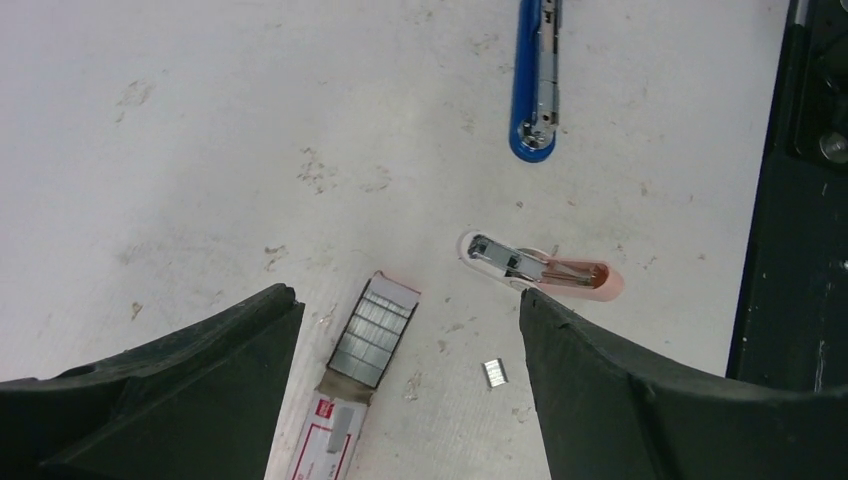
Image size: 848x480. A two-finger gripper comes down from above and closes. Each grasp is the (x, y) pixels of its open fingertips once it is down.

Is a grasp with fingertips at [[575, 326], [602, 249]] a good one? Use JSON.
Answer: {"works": true}

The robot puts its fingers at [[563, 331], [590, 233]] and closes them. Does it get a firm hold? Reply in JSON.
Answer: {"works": true}

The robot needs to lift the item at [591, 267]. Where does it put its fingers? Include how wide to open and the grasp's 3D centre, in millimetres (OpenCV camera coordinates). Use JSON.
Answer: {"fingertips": [[558, 319], [579, 237]], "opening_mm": 58, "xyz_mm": [98, 21, 286]}

